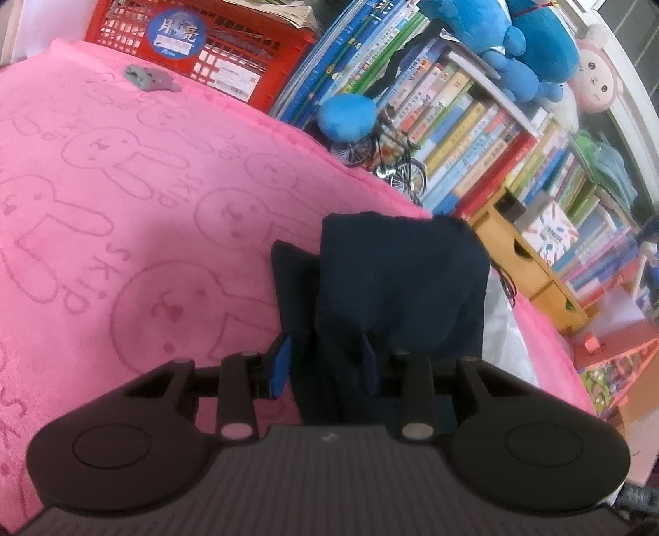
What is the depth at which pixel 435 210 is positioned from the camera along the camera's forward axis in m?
0.50

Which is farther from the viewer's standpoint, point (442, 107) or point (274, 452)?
point (442, 107)

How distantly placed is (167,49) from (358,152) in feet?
1.05

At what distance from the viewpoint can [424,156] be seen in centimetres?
45.8

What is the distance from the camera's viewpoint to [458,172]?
46.1cm

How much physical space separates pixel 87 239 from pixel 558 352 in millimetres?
734

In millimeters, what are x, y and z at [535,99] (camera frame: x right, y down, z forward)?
(350, -286, 376)

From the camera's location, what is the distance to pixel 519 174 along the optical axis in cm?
47.2

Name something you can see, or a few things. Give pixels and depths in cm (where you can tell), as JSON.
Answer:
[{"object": "pink blanket", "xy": [123, 230], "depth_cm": 15.4}, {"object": "dark blue garment", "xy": [395, 288]}, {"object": "blue ball", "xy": [348, 116], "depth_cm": 35.1}, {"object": "yellow wooden drawer box", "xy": [531, 264], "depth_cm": 50.0}, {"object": "tiny toy bicycle", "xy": [395, 157], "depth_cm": 43.7}, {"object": "red crate", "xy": [214, 45], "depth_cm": 30.8}]

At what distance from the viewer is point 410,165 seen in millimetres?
449

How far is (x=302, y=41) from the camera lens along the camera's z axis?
0.30 metres

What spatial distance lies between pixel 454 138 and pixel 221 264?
1.379ft

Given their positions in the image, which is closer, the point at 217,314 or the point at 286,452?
the point at 286,452

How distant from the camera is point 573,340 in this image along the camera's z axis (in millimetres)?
566

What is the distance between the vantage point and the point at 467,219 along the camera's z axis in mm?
474

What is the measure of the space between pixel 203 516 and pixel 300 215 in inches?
9.85

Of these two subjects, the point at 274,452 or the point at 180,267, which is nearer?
the point at 274,452

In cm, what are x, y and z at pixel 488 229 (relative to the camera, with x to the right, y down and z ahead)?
(27.2, -6.6, 47.1)
